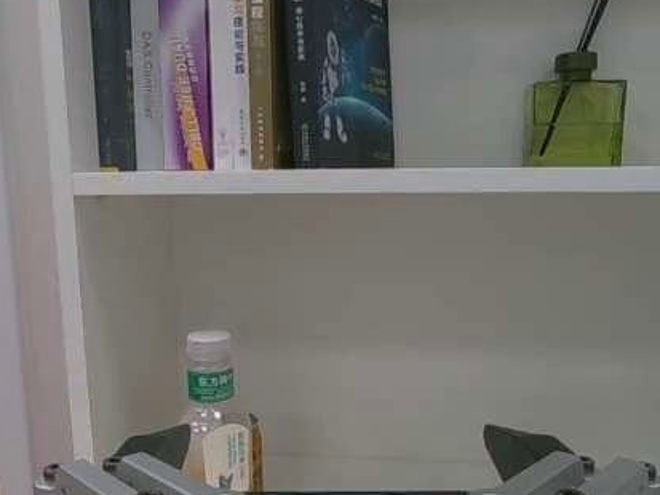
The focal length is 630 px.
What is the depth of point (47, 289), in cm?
69.9
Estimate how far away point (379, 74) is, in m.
0.647
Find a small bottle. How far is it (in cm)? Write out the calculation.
Location: (576, 109)
Edges: (528, 108), (624, 108)
Size in pixels = 624 - 528 = 96 px
True size: about 9.3 cm
Depth = focal length * true size / size in pixels = 630 * 9.3 / 96 = 61.0 cm
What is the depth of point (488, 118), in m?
0.683
